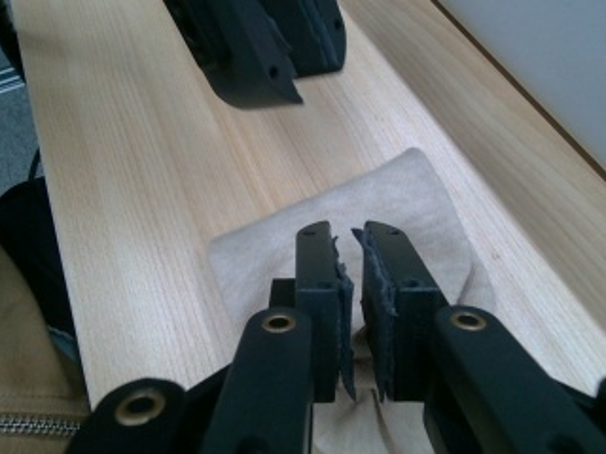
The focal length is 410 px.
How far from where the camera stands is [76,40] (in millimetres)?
235

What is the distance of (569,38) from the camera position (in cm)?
15.4

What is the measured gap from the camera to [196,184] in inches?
7.30

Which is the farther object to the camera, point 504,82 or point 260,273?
point 504,82

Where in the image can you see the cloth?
[404, 203]

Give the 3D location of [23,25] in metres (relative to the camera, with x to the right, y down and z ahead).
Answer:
(-0.165, -0.119, 0.245)

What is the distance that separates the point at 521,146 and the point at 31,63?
259mm

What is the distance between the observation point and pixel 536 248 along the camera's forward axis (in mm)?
160

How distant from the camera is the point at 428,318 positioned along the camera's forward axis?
0.203 ft

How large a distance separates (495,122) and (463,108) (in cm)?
1.6

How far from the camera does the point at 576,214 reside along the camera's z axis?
16.5 cm

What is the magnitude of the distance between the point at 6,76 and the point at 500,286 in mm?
1429

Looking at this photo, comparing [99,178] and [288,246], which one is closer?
[288,246]

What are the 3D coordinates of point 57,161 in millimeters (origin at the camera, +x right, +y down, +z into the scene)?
(-117, -31, 197)

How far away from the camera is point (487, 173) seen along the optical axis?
0.18m

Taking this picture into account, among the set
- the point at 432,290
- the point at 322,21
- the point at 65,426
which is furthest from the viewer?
the point at 65,426

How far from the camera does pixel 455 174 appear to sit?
0.18 metres

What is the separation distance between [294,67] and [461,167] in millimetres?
97
